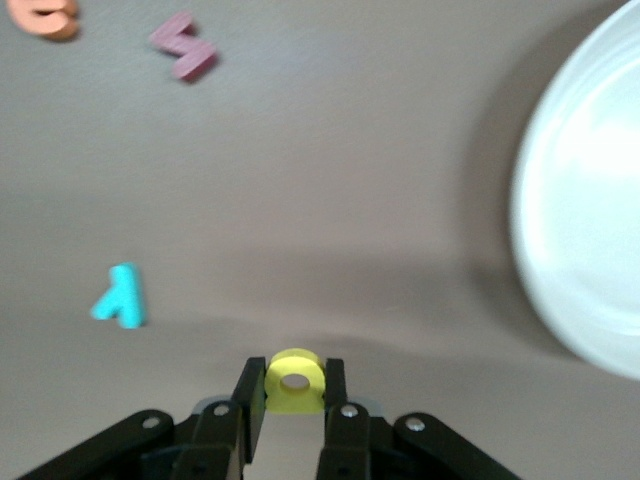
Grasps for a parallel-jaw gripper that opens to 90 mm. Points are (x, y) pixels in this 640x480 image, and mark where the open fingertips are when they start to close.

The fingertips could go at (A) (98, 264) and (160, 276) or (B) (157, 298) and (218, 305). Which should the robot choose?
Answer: A

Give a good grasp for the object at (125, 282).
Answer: [[107, 240], [145, 348]]

